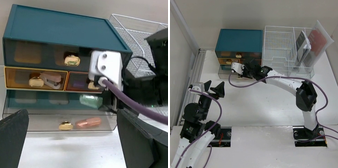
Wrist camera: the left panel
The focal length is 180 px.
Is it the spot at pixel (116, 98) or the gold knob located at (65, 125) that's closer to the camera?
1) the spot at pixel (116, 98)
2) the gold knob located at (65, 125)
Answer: 1)
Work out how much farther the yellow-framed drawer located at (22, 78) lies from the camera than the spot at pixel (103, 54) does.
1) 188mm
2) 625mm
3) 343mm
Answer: 1)
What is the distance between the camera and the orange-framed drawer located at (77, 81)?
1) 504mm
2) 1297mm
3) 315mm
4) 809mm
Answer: 1)
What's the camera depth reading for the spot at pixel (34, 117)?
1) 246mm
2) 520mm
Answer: 2)
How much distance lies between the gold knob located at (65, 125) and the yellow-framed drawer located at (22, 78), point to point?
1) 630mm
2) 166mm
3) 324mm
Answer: 2)
